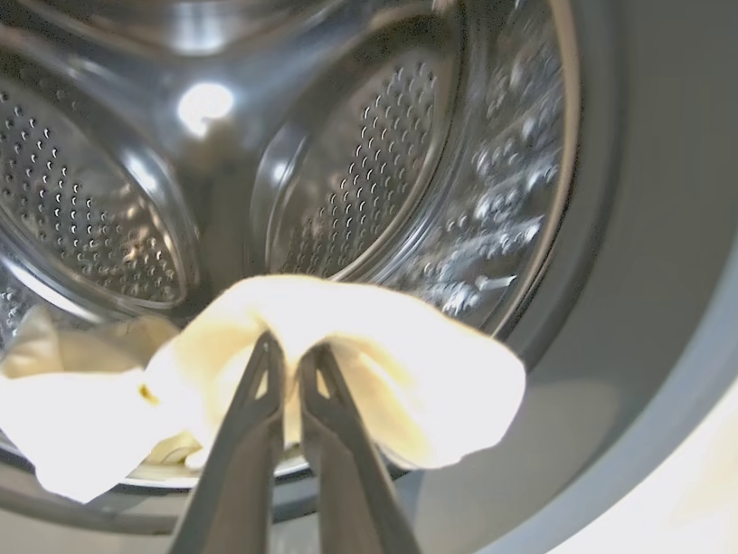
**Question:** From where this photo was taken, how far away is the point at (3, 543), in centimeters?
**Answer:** 17.0 cm

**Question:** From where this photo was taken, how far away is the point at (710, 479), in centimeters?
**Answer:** 15.9 cm

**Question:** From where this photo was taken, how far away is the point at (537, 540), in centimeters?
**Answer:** 16.2 cm

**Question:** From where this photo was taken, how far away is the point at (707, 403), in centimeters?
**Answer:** 13.3 cm

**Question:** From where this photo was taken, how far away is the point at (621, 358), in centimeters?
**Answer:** 14.0 cm

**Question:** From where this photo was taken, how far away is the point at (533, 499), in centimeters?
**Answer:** 15.9 cm

